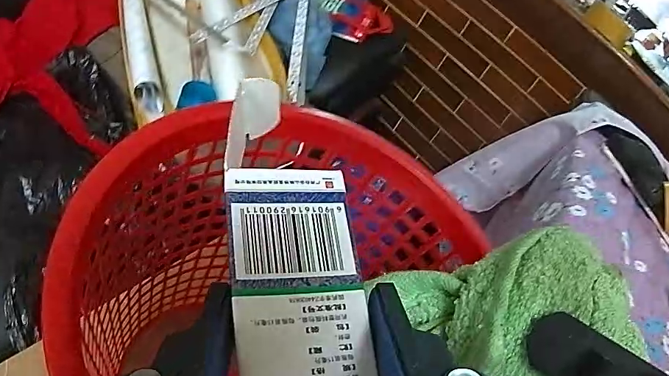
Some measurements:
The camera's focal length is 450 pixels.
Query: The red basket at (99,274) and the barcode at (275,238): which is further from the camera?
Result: Farther: the red basket
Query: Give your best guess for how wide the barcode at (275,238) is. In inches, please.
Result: It measures about 0.8 in.
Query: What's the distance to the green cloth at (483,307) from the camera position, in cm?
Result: I'd say 12.3 cm.
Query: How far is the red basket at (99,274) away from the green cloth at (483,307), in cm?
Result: That's roughly 13.0 cm.
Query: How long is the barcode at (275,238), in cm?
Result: I make the barcode at (275,238) about 3.0 cm.
